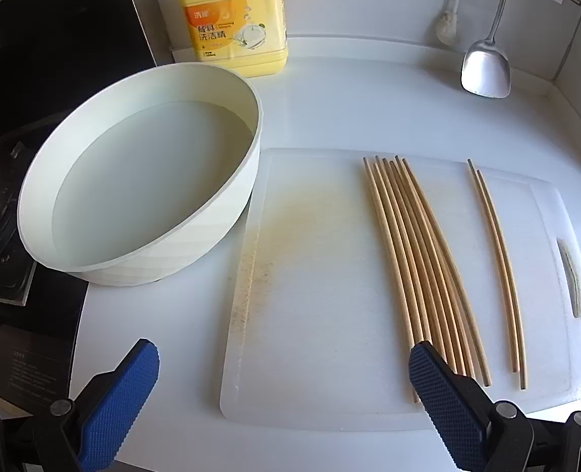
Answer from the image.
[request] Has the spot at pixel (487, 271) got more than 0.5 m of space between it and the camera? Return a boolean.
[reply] false
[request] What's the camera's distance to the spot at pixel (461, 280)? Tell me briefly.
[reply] 0.252 m or so.
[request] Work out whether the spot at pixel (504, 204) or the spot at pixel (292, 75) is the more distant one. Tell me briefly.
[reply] the spot at pixel (292, 75)
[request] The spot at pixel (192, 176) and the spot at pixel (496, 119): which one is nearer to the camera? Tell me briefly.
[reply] Should be the spot at pixel (192, 176).
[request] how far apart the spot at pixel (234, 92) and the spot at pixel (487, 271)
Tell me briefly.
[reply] Looks like 0.328 m.
